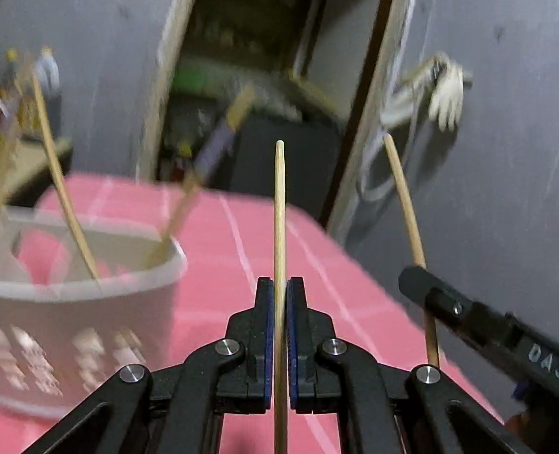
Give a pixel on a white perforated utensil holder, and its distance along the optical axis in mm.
(40,301), 102 millimetres

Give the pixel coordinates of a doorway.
(289,38)

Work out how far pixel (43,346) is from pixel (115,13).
837 millimetres.

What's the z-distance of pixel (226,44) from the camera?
1797 millimetres.

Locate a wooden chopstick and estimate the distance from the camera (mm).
(280,212), 147 millimetres

